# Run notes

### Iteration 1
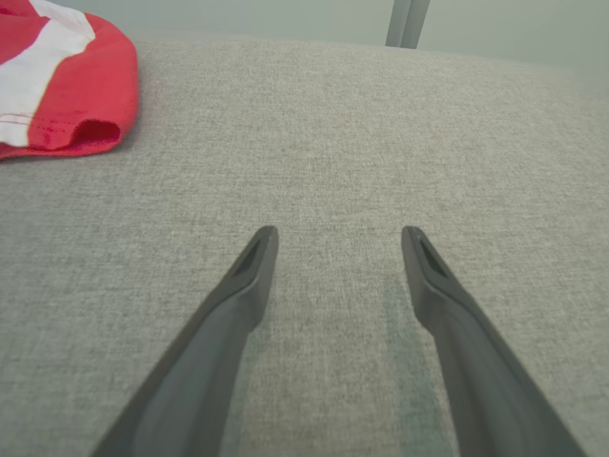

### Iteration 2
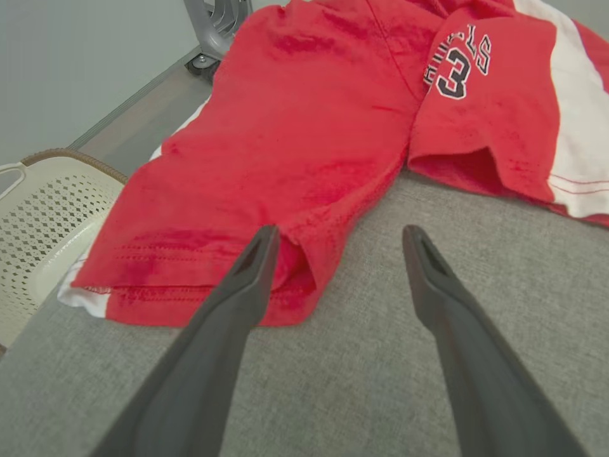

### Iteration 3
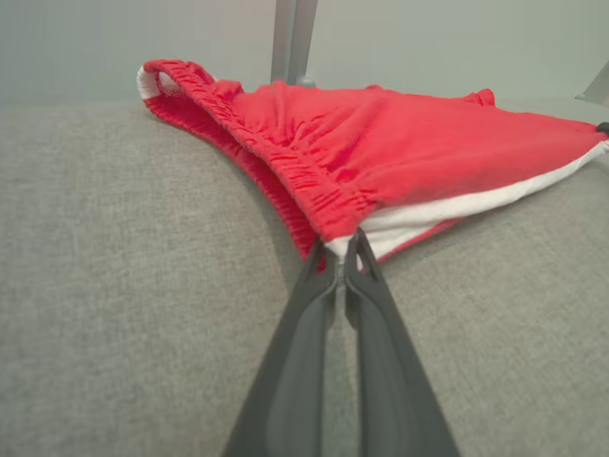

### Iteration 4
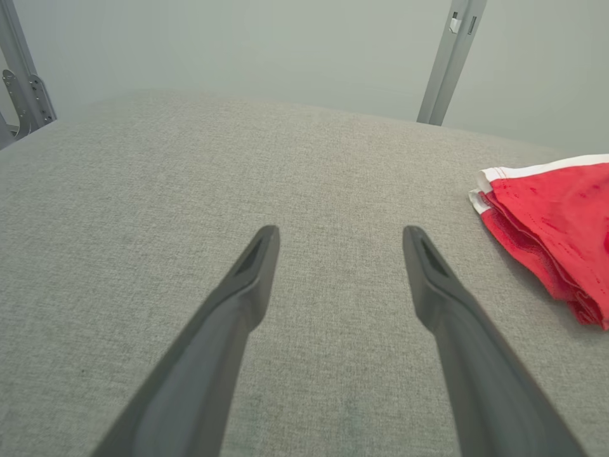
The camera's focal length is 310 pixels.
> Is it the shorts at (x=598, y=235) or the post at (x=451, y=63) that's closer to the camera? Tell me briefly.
Looks like the shorts.
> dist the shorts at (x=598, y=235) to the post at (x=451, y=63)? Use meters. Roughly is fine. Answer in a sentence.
The distance is about 0.61 meters.
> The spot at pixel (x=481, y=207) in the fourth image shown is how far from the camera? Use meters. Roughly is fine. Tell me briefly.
0.26 meters or so.
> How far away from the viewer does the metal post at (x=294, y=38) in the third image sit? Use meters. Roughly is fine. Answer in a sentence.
It's roughly 0.50 meters from the lens.
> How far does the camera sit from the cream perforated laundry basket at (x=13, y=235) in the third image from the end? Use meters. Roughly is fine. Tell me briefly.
Around 0.52 meters.
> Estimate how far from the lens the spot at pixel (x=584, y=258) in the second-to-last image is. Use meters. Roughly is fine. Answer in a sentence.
The spot at pixel (x=584, y=258) in the second-to-last image sits about 0.16 meters away.
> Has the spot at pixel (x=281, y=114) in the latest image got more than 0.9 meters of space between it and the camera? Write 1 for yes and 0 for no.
0
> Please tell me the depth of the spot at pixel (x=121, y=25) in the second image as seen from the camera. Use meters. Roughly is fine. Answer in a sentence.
I'd say 0.55 meters.
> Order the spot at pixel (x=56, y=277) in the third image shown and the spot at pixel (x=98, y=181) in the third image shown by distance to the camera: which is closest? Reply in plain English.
Looks like the spot at pixel (x=56, y=277) in the third image shown.
